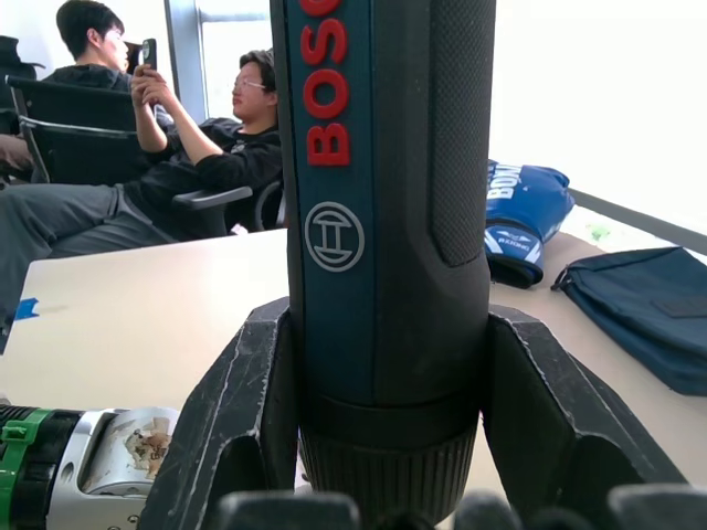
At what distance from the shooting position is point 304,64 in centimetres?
6.4

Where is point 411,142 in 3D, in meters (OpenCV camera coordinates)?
(0.008, -0.017, 0.062)

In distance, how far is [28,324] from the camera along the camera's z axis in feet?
1.407

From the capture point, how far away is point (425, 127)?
6.2 centimetres

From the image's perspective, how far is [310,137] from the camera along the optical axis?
6.6cm

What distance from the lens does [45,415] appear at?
20.6cm

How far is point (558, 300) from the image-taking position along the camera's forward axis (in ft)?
1.740

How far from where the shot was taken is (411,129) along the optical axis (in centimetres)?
6.2

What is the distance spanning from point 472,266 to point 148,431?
199mm

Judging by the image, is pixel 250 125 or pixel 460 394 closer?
pixel 460 394

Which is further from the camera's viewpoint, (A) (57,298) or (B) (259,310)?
(A) (57,298)

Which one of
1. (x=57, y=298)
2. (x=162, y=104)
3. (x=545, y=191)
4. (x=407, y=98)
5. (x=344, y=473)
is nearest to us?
(x=407, y=98)

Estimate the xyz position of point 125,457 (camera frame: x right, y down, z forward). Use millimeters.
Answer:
(-106, 89, 197)

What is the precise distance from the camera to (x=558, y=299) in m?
0.534

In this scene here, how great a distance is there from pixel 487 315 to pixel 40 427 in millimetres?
216

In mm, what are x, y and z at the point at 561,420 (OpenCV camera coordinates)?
(28, 21, 58)

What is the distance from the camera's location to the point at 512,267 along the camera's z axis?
0.557m

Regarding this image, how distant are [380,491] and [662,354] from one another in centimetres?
43.5

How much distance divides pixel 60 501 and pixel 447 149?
0.716ft

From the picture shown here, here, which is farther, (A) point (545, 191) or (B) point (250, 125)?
(B) point (250, 125)

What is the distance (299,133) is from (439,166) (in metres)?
0.022

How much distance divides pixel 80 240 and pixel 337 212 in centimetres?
131.4

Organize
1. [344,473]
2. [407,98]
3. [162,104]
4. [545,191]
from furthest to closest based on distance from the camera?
[162,104] → [545,191] → [344,473] → [407,98]
